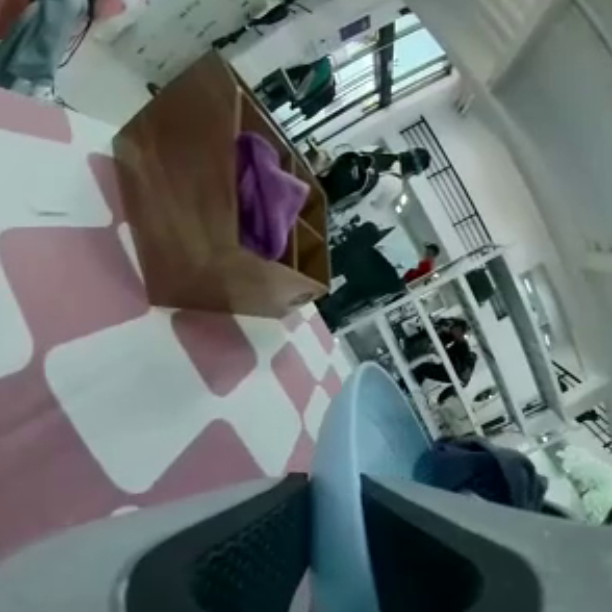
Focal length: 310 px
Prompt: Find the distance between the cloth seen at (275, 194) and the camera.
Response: 178 mm.

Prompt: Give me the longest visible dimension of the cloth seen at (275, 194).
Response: 72 mm.

